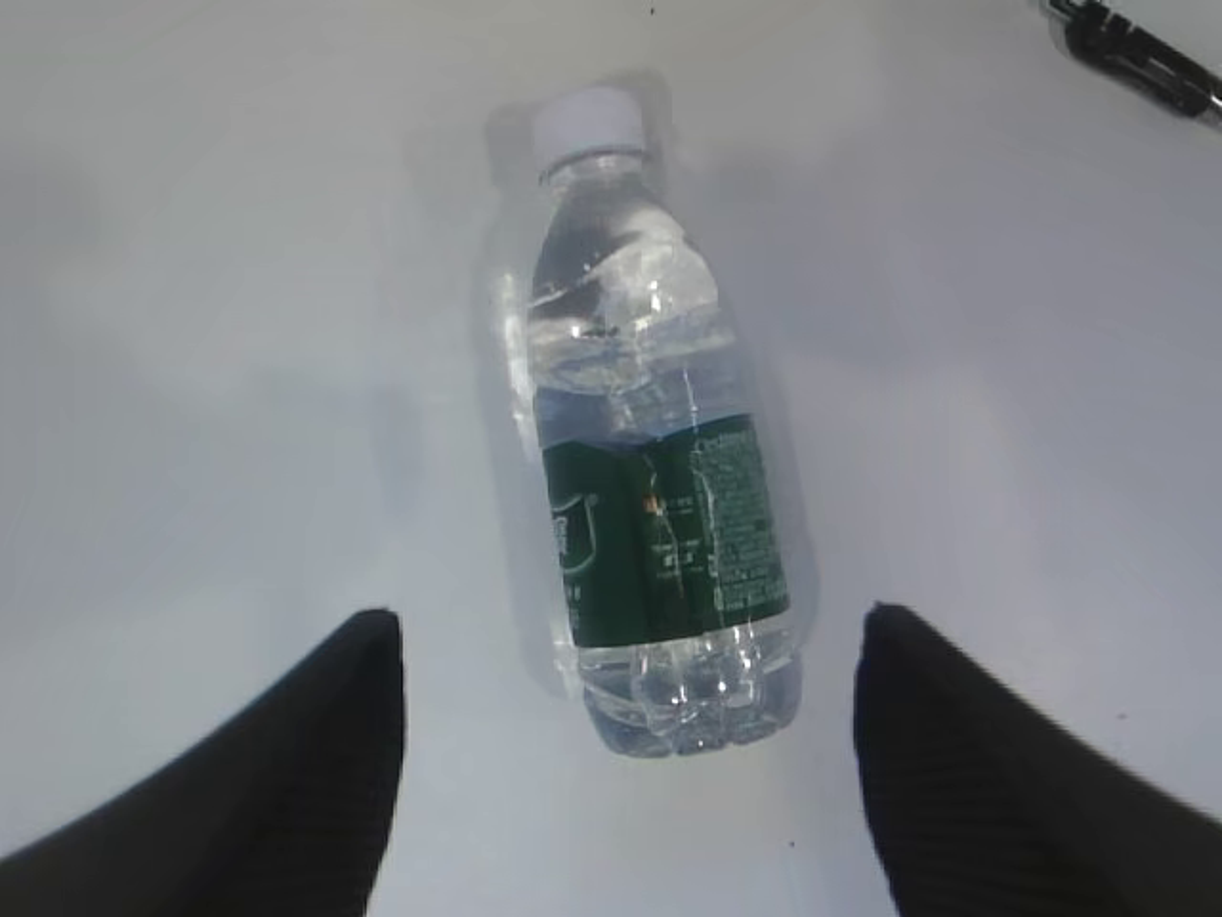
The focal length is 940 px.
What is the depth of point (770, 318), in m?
0.296
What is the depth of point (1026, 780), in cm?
7.9
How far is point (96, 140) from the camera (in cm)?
30.0
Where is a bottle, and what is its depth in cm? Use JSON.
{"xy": [690, 667], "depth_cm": 23.2}
